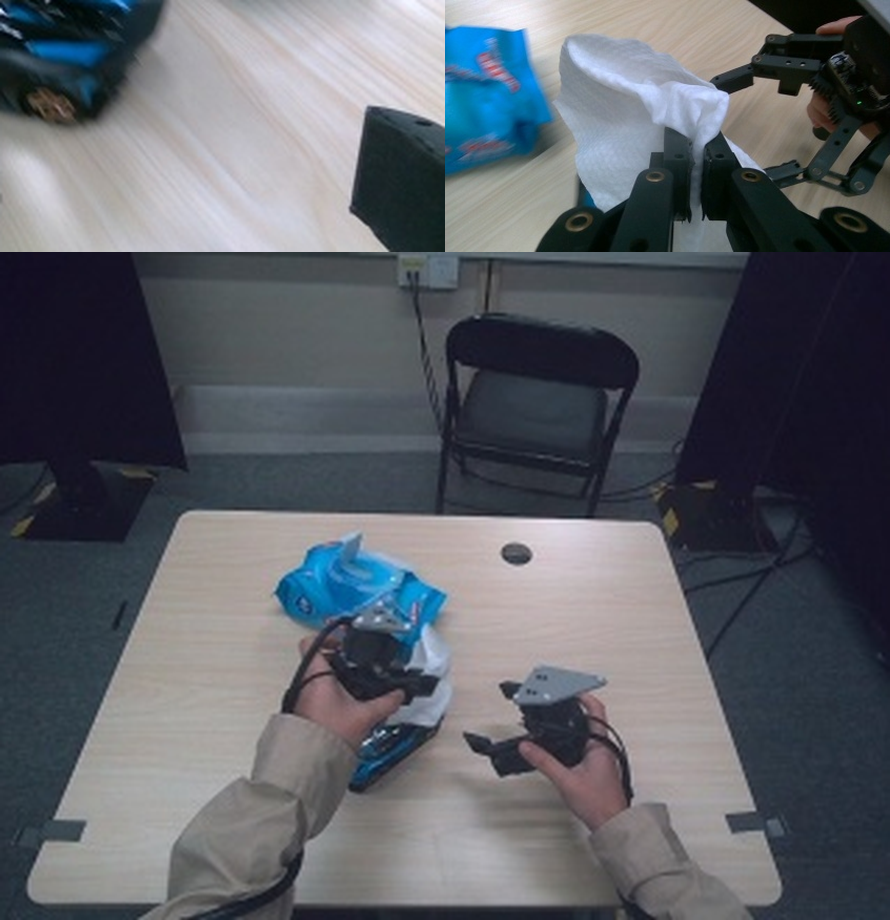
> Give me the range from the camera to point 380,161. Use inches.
3.8 inches
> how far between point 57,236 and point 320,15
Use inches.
5.9 inches
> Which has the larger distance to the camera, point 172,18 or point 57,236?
Point 172,18
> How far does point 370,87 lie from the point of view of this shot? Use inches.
7.9 inches
